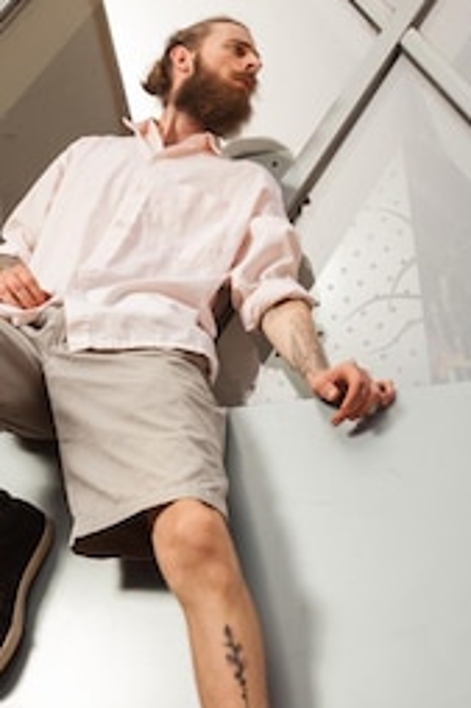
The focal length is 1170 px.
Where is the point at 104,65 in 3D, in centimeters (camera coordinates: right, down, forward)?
(-42, -94, 375)

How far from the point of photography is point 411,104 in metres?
3.27

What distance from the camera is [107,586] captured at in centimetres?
232

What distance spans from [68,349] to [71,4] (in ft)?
6.75

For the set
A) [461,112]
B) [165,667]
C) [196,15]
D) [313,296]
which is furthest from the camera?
[196,15]

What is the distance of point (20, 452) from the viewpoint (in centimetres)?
257

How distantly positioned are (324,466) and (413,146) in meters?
1.16

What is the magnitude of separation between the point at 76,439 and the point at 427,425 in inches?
28.0

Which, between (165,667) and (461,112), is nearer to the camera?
(165,667)

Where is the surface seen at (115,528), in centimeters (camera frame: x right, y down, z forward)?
(-23, 33, 223)

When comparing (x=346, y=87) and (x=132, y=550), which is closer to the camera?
(x=132, y=550)

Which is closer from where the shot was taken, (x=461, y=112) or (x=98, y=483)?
(x=98, y=483)

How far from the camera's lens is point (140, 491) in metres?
2.21

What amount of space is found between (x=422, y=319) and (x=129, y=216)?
75cm

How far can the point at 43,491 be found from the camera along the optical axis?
2504 mm

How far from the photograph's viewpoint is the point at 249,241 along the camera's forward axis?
2.75 meters

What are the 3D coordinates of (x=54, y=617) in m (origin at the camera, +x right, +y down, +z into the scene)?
(-0.36, 0.52, 2.31)

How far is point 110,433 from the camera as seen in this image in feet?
7.58

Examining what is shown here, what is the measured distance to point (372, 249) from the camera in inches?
118

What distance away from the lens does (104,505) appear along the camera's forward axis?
2225 mm

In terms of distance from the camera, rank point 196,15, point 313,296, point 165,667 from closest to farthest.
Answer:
point 165,667 < point 313,296 < point 196,15

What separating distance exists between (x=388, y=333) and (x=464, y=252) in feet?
1.00

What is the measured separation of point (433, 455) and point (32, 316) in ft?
3.04
